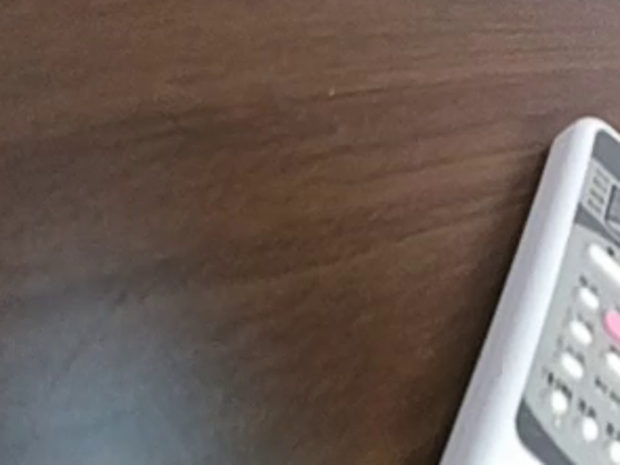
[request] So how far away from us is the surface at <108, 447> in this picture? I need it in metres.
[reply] 0.106
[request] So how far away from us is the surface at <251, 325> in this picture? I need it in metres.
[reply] 0.127
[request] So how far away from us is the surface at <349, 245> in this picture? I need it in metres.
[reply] 0.145
